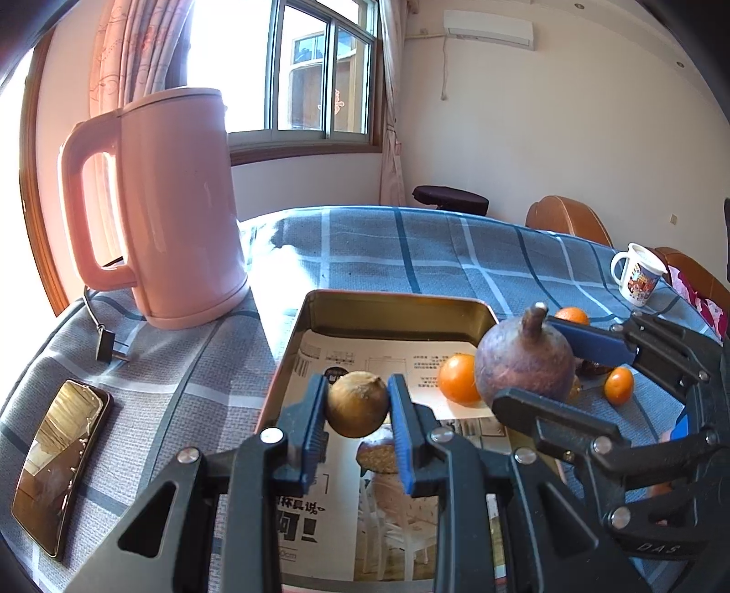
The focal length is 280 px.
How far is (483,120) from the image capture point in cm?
180.3

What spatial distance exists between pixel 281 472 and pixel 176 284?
22.9 cm

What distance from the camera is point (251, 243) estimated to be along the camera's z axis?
0.36m

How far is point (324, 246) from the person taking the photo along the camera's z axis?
0.35 meters

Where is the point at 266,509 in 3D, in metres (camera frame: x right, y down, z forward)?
(-0.021, 0.046, 0.050)

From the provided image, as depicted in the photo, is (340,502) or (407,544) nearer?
(407,544)

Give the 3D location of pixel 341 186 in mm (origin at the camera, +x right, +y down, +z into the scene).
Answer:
(-109, -857, 1765)

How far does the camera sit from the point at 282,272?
0.33 meters

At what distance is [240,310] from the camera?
267mm

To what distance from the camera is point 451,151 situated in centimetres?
208.6

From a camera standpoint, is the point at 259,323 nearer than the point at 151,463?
No

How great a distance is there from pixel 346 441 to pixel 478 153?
2.58m

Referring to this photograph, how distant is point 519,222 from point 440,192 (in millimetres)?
860

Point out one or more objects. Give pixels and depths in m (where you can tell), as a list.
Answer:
- small tan-brown round fruit [353, 410]: 0.100 m
- tall pink kettle [182, 205]: 0.201 m
- gold tin tray [392, 304]: 0.222 m
- phone [59, 465]
- white mug [639, 273]
- orange [458, 378]: 0.170 m

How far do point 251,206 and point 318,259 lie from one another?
1.00 metres

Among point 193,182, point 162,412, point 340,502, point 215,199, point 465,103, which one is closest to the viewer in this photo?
point 340,502

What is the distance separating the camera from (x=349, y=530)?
0.11m

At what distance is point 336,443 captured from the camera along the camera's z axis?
0.16 metres
